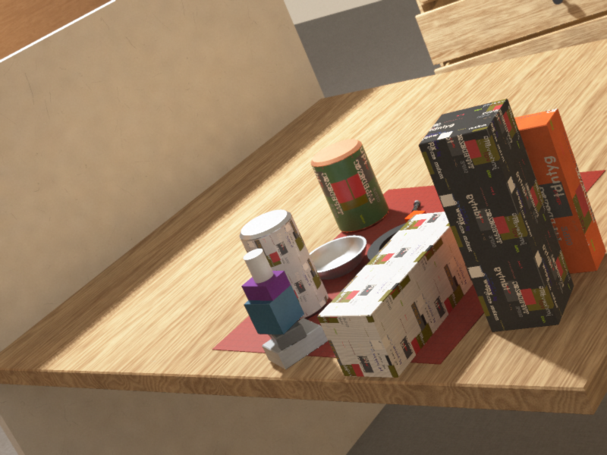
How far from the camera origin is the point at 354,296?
102.5 centimetres

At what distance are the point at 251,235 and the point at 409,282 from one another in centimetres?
22.3

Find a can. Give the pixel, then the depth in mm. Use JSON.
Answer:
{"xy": [350, 186], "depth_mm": 1351}

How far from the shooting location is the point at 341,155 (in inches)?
52.77

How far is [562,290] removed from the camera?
99.3 centimetres

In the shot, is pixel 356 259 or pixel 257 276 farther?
pixel 356 259

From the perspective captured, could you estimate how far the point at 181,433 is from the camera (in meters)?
1.783

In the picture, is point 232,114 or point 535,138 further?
point 232,114

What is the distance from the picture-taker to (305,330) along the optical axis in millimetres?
1127

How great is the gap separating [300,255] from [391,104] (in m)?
0.762

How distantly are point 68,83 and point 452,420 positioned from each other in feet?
3.303

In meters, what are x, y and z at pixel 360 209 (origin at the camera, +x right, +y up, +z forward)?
(0.075, 0.024, 1.363)

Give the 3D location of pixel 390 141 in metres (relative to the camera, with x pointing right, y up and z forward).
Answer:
(0.143, 0.142, 1.684)

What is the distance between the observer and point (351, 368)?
1032 millimetres

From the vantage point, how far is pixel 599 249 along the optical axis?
104.2 centimetres

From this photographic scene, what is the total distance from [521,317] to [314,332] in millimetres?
242

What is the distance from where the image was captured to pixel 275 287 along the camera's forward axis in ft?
3.585
